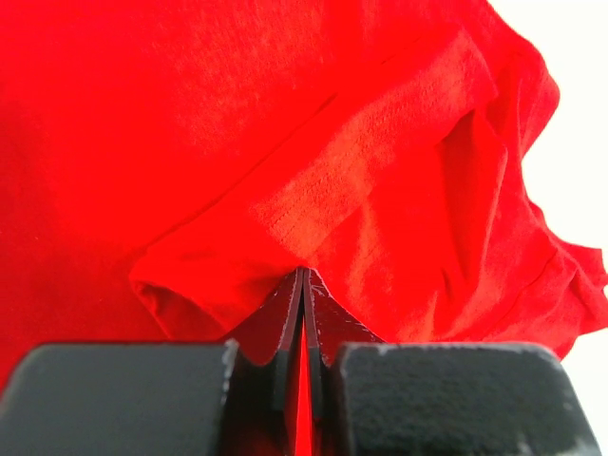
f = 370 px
camera to point (570, 78) distance pls
(Unit: millimeters) Just the number.
Answer: 230
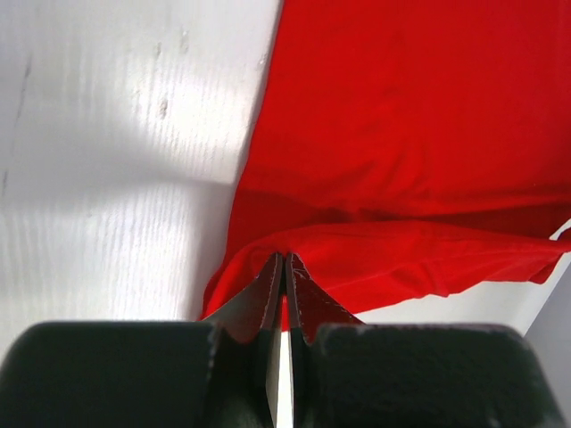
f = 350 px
camera to point (265, 186) distance pls
(Unit: millimeters) Just the number.
Answer: 195
